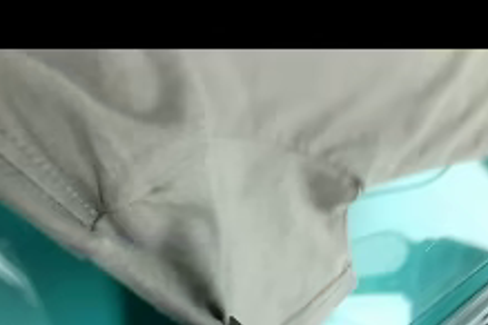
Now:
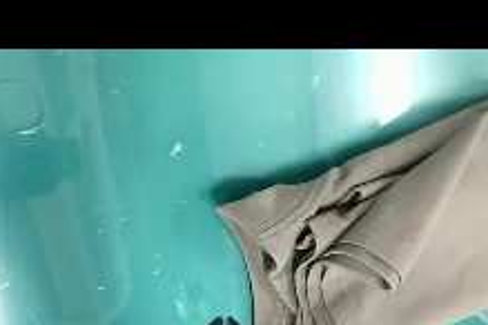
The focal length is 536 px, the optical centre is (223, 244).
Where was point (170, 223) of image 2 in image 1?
out of view
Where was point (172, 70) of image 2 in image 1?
out of view
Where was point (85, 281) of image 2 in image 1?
out of view
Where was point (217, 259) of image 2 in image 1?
out of view
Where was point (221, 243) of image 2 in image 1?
out of view
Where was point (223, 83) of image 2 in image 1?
out of view
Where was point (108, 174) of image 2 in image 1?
out of view
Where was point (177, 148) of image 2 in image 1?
out of view
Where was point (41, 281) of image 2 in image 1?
out of view
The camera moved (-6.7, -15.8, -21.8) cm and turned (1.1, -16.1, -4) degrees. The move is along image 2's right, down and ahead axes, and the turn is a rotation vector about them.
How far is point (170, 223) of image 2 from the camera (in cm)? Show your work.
Same point in image 1: out of view, so can't triangulate
Depth ≈ 32.1 cm
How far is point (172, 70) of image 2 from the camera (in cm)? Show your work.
Same point in image 1: out of view, so can't triangulate
Depth ≈ 29.5 cm
